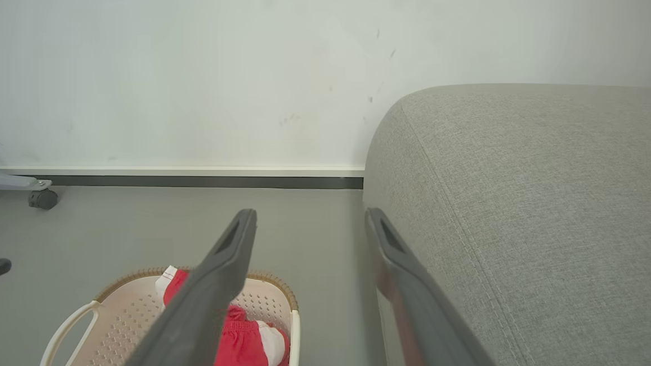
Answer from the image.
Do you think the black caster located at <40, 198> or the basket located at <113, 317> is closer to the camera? The basket
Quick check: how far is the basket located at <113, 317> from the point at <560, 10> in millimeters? 930 millimetres
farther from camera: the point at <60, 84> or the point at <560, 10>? The point at <60, 84>
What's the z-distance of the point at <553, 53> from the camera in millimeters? 549 millimetres
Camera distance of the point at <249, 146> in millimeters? 689 millimetres
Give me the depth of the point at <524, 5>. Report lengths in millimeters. 506 millimetres
